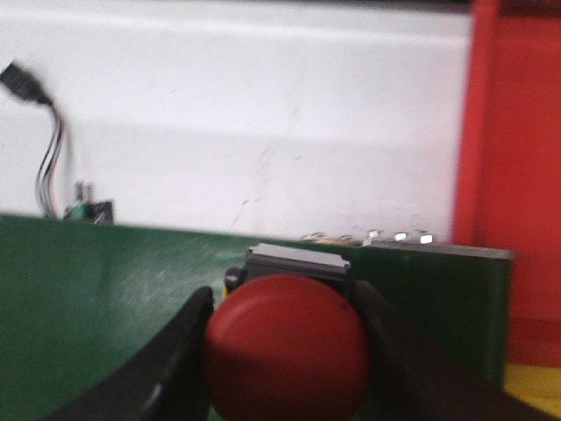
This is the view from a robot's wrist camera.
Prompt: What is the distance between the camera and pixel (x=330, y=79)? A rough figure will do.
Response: 31 cm.

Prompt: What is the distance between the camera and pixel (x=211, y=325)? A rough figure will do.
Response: 9 cm.

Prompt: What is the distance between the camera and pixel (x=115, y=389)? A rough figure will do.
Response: 7 cm.

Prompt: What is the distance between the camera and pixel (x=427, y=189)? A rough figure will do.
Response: 29 cm.

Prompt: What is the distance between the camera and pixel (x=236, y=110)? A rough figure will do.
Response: 32 cm.

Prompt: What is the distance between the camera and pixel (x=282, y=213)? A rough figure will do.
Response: 30 cm.

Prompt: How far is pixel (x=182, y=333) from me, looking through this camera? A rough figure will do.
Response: 9 cm.

